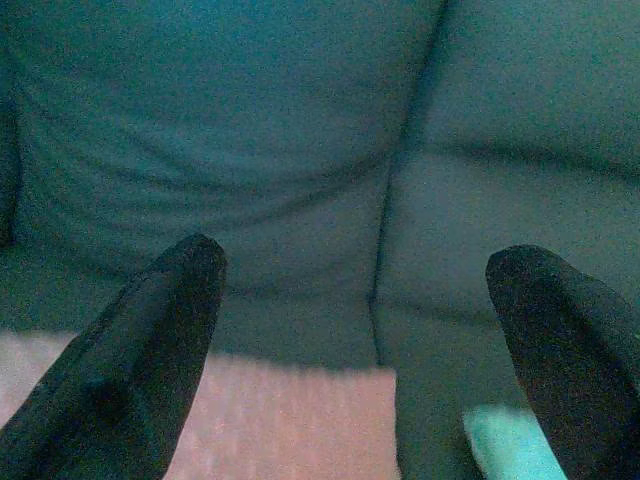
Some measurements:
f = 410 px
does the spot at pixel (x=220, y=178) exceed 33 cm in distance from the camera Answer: Yes
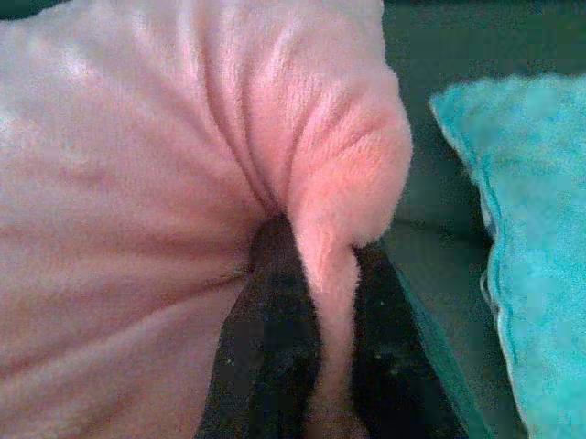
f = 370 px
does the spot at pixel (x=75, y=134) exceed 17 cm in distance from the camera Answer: No
